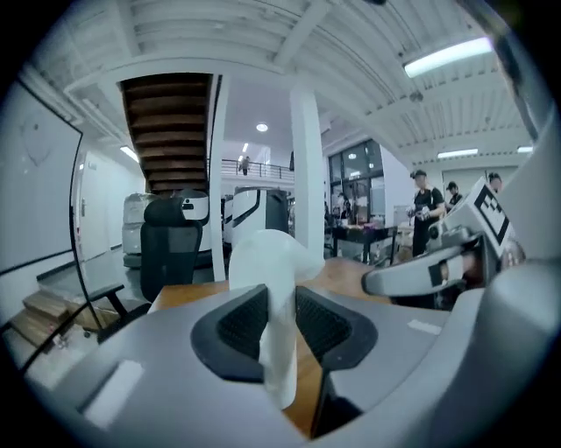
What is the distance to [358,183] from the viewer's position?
6.303m

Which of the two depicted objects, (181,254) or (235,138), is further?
(235,138)

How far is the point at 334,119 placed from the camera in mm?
4972

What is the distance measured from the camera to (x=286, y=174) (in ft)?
23.161

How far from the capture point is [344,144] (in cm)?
624.6

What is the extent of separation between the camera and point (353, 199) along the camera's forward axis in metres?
6.632

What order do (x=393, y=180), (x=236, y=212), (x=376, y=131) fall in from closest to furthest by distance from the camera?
(x=236, y=212) < (x=376, y=131) < (x=393, y=180)

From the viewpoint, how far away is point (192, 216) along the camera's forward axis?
1.559m

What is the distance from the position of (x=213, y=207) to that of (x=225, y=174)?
227.40 inches

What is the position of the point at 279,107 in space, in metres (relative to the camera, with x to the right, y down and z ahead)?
(-0.046, -4.180, 3.892)

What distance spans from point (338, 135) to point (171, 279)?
315.65 inches

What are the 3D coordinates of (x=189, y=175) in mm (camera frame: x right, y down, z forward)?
(-1753, -909, 2190)

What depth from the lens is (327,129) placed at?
18.557 ft

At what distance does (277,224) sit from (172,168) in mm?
2195

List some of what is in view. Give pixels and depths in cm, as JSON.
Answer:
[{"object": "wooden table", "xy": [346, 271], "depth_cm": 62.1}, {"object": "black office chair", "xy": [175, 245], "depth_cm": 65.5}]

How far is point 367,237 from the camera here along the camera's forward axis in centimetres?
123.6

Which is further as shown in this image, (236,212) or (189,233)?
(236,212)

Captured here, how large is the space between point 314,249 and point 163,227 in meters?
1.251
